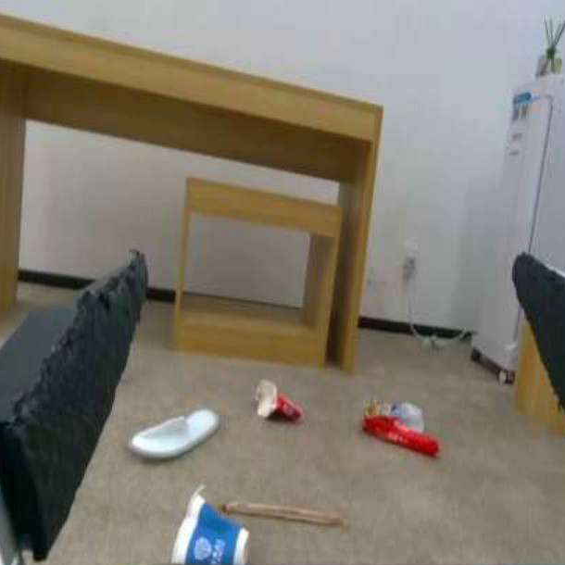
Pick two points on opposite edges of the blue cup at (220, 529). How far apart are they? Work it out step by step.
Physical size ≈ 11.5 cm
Opposite edges: (181, 525), (249, 533)
Apparent size = √((249 - 181)² + (533 - 525)²) = 68 px
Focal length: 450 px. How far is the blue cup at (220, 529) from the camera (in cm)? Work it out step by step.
Depth = focal length · physical size / apparent size = 450 · 11.5 / 68 = 76.1 cm
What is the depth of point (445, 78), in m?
2.268
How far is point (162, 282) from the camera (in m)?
2.114
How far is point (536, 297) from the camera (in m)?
0.107
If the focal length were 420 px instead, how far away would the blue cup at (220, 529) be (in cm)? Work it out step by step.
Depth = focal length · physical size / apparent size = 420 · 11.5 / 68 = 71.0 cm
